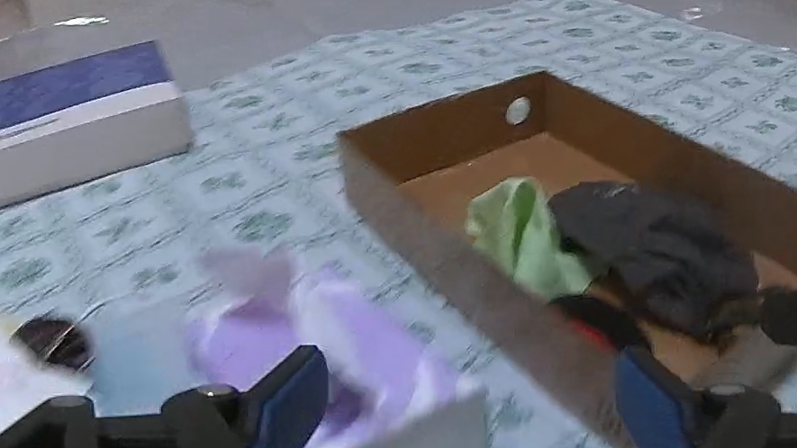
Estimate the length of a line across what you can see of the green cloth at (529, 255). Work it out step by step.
Actual span ≈ 8.5 cm
Edge pixels: (491, 189), (554, 298)
Span in the image = √((554 - 491)² + (298 - 189)²) = 126 px
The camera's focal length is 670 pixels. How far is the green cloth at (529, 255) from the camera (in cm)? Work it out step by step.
Depth = focal length · actual span / span in the image = 670 · 8.5 / 126 = 45.2 cm
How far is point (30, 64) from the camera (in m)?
0.942
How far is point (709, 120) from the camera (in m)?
0.720
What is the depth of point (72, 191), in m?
0.573
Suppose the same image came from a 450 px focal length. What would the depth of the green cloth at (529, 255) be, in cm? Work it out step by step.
Depth = focal length · actual span / span in the image = 450 · 8.5 / 126 = 30.4 cm
